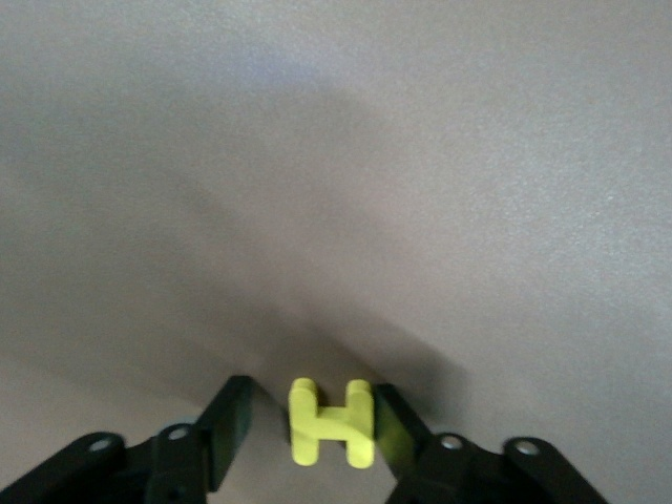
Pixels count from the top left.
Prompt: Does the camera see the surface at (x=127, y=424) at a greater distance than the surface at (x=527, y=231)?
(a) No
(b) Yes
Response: (b)

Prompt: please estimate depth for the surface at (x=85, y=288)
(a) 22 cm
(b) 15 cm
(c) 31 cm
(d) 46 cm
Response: (b)

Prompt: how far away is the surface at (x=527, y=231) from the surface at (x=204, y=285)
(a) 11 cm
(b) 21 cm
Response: (a)

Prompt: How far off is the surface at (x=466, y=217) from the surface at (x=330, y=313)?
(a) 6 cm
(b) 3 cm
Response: (a)

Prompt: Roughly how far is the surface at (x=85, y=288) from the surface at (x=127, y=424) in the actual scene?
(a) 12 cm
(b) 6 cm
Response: (b)

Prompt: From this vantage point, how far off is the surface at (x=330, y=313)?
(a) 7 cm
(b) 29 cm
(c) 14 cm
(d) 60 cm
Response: (c)

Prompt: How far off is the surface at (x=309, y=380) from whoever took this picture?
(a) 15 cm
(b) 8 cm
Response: (a)

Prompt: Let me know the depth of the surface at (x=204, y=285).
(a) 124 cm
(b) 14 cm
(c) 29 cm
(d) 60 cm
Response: (b)

